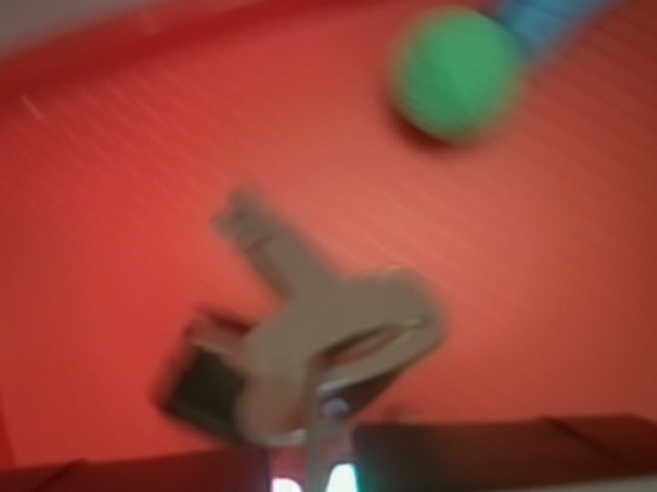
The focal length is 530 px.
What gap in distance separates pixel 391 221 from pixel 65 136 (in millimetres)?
136

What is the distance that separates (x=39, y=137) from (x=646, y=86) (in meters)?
0.24

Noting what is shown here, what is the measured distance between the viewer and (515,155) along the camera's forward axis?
203mm

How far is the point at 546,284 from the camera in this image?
0.20 m

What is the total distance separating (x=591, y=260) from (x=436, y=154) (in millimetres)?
70

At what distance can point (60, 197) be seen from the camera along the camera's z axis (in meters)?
0.21

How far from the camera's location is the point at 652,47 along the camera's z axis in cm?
20.2

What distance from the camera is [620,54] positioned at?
0.20m

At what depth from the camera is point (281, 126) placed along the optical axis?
8.27 inches

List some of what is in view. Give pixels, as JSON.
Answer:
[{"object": "black box", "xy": [196, 379]}, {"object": "silver keys", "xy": [326, 333]}]

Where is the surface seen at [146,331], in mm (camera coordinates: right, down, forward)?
(-73, 34, 208)

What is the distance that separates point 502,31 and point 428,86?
0.03 m

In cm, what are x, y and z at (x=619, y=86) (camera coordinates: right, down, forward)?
(10.9, -6.0, 20.2)

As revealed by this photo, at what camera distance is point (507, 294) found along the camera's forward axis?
0.653ft

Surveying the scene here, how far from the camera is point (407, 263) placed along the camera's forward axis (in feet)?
0.66
